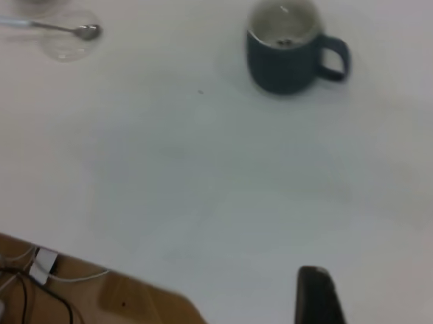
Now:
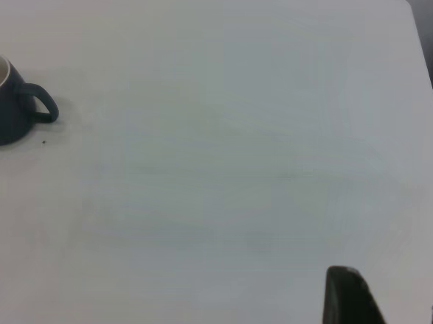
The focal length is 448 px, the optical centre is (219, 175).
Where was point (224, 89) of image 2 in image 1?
[395, 47]
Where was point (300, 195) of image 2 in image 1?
out of view
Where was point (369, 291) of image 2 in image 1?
on the gripper
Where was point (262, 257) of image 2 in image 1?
[409, 252]
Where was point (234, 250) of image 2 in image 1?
[378, 238]
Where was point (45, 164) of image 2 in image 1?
[193, 111]
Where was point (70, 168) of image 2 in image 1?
[216, 119]
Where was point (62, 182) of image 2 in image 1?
[207, 133]
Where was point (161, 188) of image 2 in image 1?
[306, 155]
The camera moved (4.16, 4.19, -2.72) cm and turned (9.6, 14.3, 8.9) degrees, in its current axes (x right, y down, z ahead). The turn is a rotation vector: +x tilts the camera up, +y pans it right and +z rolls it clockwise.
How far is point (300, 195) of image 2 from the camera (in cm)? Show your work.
Same point in image 1: out of view, so can't triangulate
Depth by eye ≈ 53.4 cm
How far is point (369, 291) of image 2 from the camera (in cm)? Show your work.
Same point in image 1: it moves with the camera, so can't triangulate
Depth by eye ≈ 46.2 cm
